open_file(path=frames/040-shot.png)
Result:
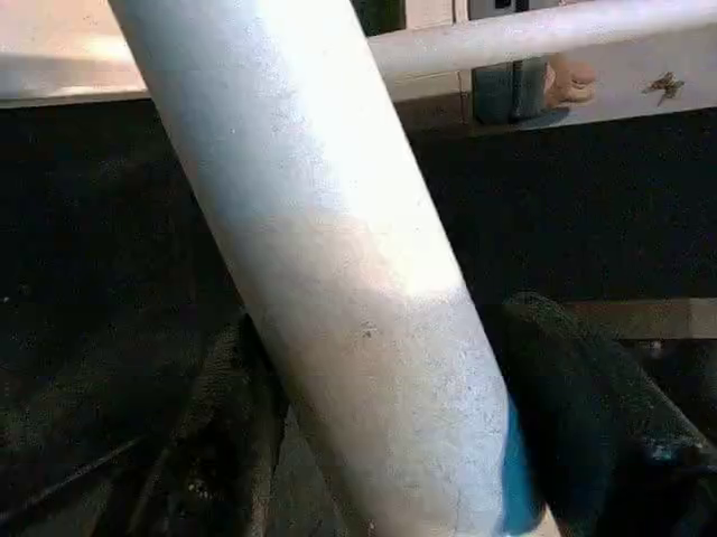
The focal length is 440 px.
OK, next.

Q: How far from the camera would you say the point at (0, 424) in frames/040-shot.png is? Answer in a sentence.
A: Its depth is about 15.4 cm.
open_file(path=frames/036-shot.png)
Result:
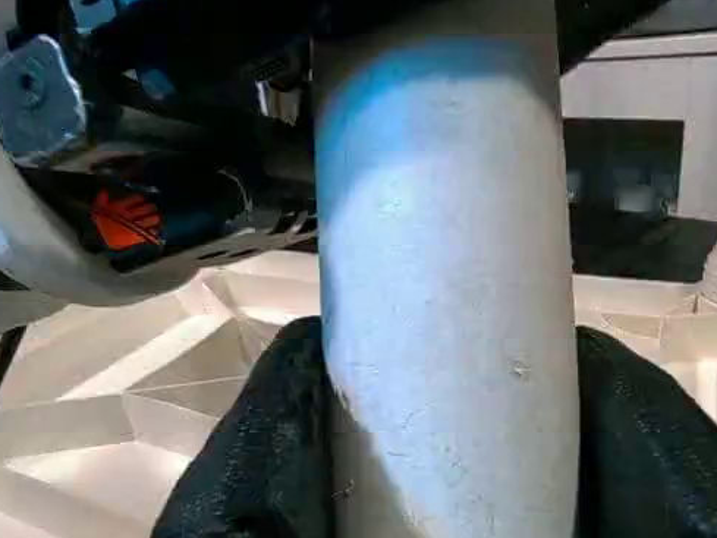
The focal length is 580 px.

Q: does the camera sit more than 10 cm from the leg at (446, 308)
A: no
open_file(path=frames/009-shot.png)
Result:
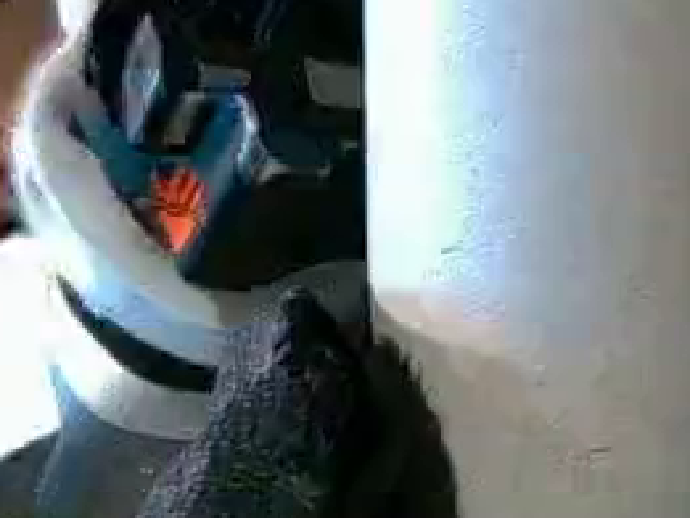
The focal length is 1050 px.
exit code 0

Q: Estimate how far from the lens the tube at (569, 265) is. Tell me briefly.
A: Maybe 8.7 cm.
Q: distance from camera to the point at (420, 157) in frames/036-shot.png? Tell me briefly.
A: Looks like 8.3 cm.
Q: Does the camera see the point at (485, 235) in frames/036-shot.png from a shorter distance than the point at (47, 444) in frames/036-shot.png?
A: yes
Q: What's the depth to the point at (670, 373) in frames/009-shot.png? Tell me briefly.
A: 8.6 cm or so.
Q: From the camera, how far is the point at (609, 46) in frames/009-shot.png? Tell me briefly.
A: 8.8 cm, roughly.
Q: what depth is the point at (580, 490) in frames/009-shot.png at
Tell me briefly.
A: Looks like 8.5 cm.
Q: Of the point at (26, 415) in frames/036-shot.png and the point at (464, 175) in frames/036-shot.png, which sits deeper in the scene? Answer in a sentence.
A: The more distant is the point at (26, 415) in frames/036-shot.png.
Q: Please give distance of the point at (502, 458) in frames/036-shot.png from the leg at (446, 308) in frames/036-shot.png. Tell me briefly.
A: Just about 2.2 cm.
